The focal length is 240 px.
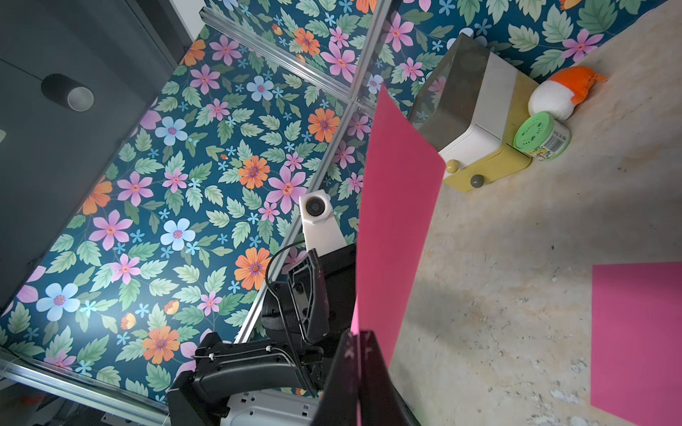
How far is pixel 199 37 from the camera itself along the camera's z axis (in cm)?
72.5

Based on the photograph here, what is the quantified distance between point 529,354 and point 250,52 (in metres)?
0.964

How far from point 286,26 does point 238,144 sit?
0.345 meters

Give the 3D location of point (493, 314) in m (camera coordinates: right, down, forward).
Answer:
(0.238, 0.169, 0.404)

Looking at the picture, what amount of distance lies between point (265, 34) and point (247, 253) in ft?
2.028

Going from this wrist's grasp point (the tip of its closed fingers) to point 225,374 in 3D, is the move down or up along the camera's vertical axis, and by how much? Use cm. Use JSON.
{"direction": "down", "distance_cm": 16.9}

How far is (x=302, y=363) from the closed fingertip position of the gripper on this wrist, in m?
0.260

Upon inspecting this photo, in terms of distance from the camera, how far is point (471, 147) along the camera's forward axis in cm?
46.7

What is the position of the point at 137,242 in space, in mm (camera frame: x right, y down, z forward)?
(-590, 91, 655)

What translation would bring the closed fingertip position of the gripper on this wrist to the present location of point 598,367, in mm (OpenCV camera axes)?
(263, 110, 160)

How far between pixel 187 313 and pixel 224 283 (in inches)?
4.68

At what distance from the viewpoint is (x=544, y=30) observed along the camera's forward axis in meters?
0.463

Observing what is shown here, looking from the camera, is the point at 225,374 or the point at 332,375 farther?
the point at 225,374

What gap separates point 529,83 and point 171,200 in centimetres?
93.5

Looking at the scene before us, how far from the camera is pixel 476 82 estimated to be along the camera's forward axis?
457mm

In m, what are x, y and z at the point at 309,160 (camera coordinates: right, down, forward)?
(-0.138, -0.147, 0.795)

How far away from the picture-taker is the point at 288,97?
2.580ft

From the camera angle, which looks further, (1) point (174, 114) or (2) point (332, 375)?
(1) point (174, 114)

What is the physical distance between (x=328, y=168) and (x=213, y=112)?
0.383 metres

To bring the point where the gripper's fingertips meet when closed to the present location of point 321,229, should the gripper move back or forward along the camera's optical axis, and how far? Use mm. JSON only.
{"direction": "forward", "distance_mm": 161}

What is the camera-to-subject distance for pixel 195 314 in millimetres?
678

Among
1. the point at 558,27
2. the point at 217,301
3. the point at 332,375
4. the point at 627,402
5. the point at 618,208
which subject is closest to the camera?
the point at 332,375

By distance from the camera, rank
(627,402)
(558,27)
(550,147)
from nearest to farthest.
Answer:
(627,402) < (550,147) < (558,27)

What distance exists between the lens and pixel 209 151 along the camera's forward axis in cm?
71.9

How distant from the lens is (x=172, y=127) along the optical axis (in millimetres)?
698

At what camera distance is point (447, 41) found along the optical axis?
21.82 inches

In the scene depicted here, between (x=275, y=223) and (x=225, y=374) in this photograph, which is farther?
(x=275, y=223)
